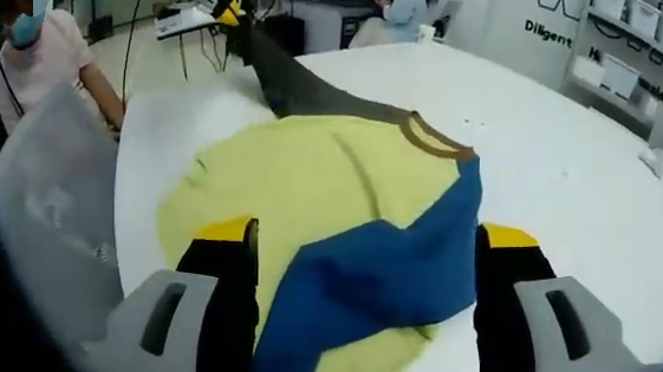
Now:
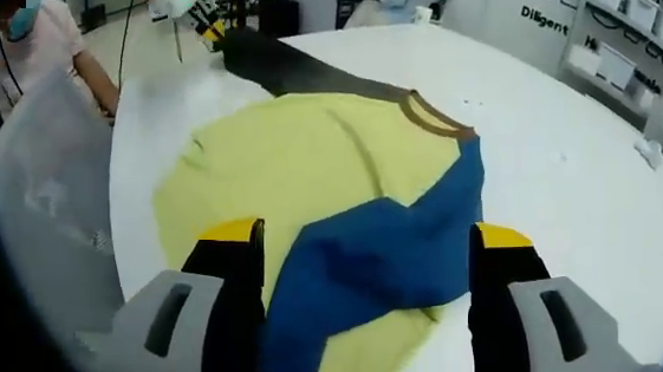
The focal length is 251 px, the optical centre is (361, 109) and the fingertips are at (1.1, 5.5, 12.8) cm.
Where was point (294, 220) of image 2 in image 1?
[292, 239]
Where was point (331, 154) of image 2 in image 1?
[331, 175]
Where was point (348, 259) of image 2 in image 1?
[345, 278]
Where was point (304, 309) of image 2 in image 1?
[300, 325]
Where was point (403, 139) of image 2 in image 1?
[403, 161]
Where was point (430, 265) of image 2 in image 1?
[427, 283]
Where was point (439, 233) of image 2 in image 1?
[435, 252]
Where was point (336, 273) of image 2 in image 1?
[333, 292]
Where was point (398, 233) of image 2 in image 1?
[396, 254]
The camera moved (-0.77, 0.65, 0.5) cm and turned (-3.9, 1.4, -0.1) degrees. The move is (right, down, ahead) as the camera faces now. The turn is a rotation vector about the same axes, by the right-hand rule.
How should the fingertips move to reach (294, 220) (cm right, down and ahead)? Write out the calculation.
Same point in image 1: (292, 239)
Lens distortion: too large to triangulate
Estimated depth ≈ 21.3 cm
Right of the camera ≈ -6.2 cm
Down from the camera ≈ 10.4 cm
Offset = (right, down, depth) - fingertips = (-6.2, 10.4, 21.3) - (1.1, 5.5, 12.8) = (-7.3, 4.9, 8.5) cm
If I closed now, would that point be between the fingertips? no
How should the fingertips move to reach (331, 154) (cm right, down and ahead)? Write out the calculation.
Same point in image 1: (331, 175)
Lens distortion: small
With the camera's turn undone = (331, 175) rotated by (3.9, -1.4, 0.1) degrees = (325, 157)
Shift in x = 325 - 331 = -6 px, too small to triangulate
Estimated depth ≈ 29.6 cm
Right of the camera = (x - centre x) · depth / focal length = (331 - 361) · 29.6 / 251 = -3.5 cm
Down from the camera = (y - centre y) · depth / focal length = (154 - 109) · 29.6 / 251 = 5.3 cm
Offset = (right, down, depth) - fingertips = (-3.5, 5.3, 29.6) - (1.1, 5.5, 12.8) = (-4.6, -0.2, 16.8) cm
If I closed now, would that point be between the fingertips? no
